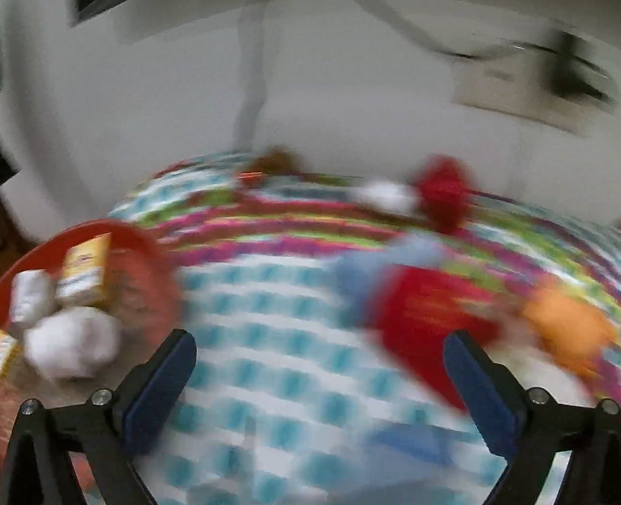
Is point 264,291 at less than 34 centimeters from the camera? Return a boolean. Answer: True
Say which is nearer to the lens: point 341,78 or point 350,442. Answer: Point 350,442.
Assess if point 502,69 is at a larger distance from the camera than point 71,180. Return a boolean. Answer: False
